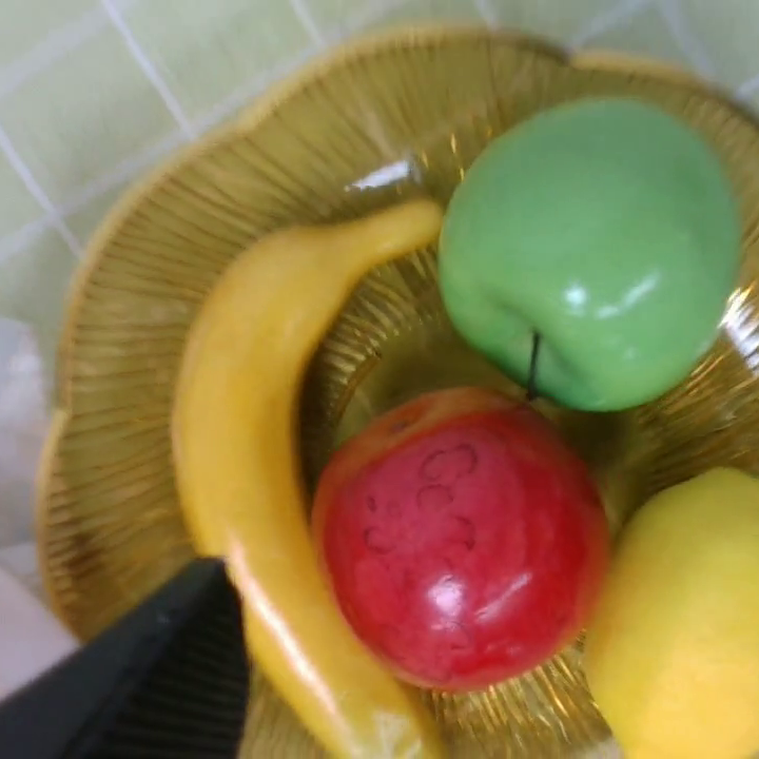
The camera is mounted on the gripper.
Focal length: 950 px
the red apple_width = 7cm.
farther target (the plate, the red apple) = The plate.
3D distance between the plate at pixel x=129, y=263 and the red apple at pixel x=461, y=539 = 12cm.
